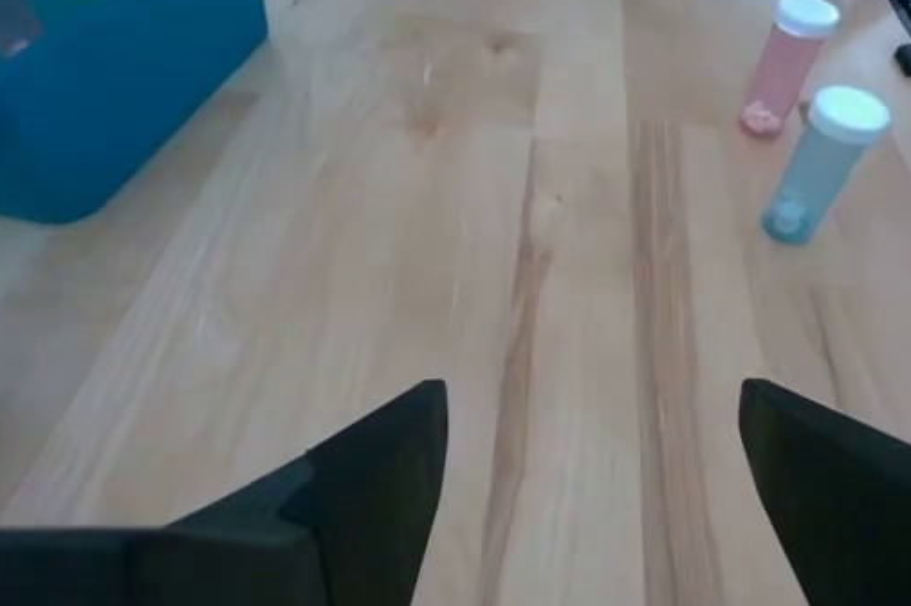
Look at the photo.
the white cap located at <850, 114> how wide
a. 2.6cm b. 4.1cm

a

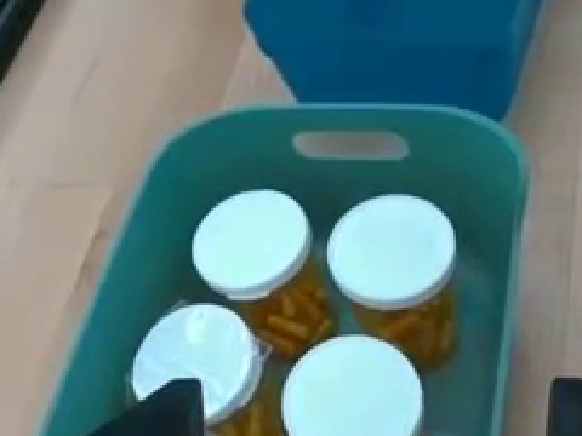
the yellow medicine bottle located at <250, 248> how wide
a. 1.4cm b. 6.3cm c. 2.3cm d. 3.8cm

d

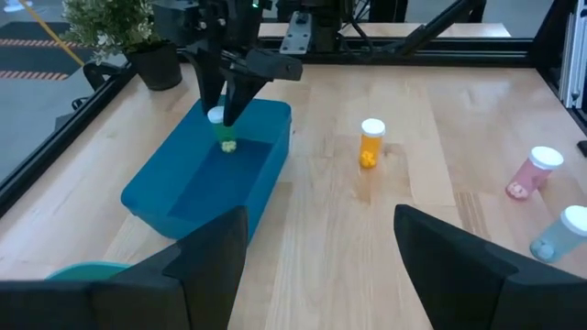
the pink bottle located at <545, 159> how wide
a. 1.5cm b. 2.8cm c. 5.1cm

b

